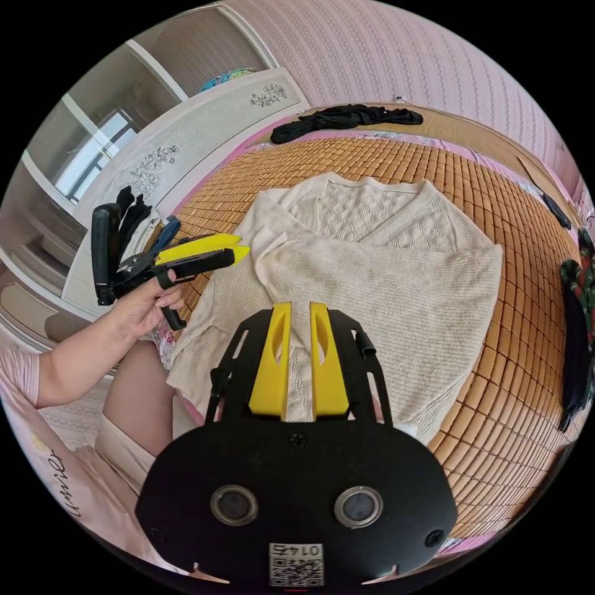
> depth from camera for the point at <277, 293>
25.0 cm
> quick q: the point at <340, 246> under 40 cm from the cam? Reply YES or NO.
YES
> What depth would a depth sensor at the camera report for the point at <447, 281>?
17.6 cm
